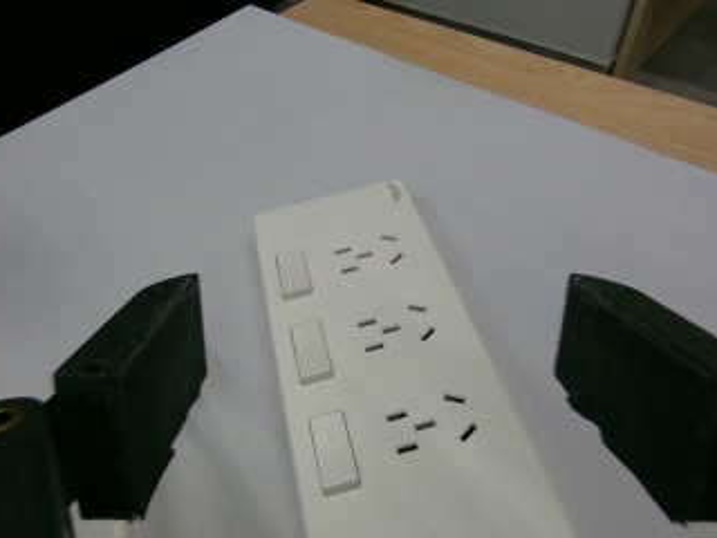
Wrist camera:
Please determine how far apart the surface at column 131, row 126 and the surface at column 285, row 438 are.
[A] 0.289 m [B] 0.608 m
[A]
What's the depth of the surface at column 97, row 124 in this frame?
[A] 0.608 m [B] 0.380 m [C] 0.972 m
[B]
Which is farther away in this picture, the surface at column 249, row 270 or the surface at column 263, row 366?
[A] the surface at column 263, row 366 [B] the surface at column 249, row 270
[B]
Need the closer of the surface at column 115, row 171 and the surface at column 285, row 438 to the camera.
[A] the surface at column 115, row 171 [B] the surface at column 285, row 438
[B]
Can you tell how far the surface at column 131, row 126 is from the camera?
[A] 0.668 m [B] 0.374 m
[B]
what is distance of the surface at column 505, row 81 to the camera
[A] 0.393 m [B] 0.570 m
[A]
